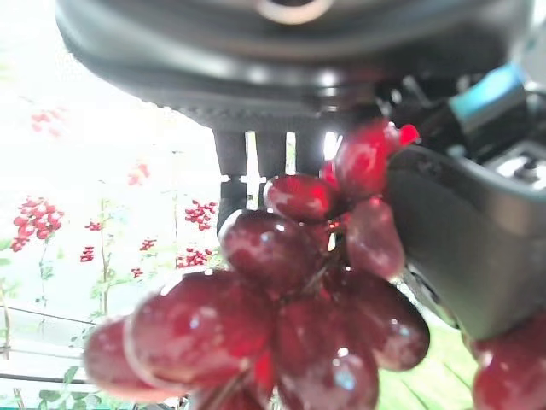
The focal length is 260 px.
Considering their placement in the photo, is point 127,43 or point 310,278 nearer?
point 127,43

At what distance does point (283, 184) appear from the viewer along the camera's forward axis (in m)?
0.097

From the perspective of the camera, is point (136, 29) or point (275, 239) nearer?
point (136, 29)

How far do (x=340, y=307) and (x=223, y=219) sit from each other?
3.25 inches

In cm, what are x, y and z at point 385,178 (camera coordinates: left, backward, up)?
(-3.0, -7.6, 1.0)

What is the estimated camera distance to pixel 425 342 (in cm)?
7.2

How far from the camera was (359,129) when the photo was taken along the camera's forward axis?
8.0 centimetres

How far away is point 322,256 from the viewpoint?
0.289ft

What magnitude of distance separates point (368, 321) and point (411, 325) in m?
0.012

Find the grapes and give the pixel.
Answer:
(294, 317)

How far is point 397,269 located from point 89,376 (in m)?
0.087

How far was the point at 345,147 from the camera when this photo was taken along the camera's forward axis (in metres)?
0.084

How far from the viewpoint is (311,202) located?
9.3cm

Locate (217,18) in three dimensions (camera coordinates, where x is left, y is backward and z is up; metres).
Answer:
(0.011, -0.042, 0.032)

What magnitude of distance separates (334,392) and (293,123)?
0.073m

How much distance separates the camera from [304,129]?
0.083 m

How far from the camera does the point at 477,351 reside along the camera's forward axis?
6.6 centimetres

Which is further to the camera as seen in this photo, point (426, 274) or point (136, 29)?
point (426, 274)
